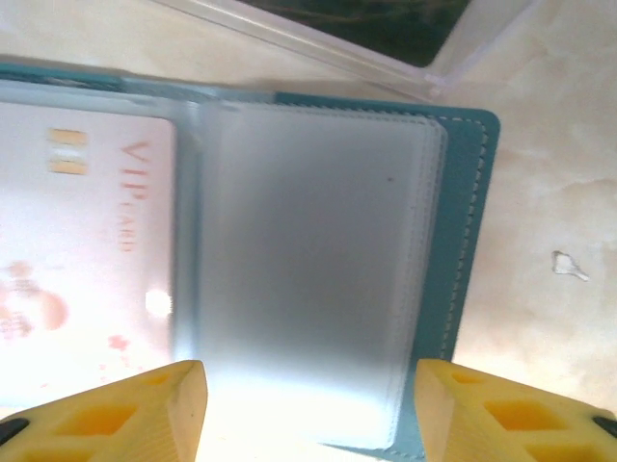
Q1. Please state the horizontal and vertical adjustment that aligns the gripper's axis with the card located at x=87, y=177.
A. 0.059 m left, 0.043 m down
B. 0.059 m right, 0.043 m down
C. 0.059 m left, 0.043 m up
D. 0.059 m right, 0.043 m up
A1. C

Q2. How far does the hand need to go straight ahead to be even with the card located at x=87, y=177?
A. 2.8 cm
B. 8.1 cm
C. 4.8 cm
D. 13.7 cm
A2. A

